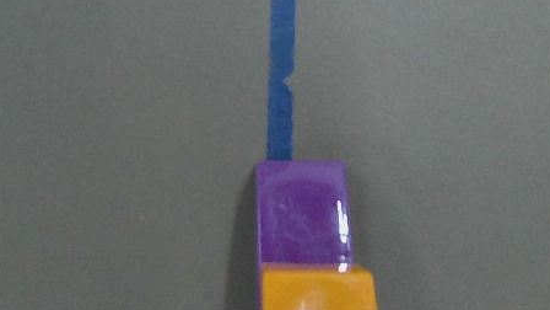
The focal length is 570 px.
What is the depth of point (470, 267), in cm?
21.4
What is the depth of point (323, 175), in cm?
19.7
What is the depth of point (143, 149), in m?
0.215
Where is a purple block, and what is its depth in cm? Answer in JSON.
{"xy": [301, 194], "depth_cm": 19.2}
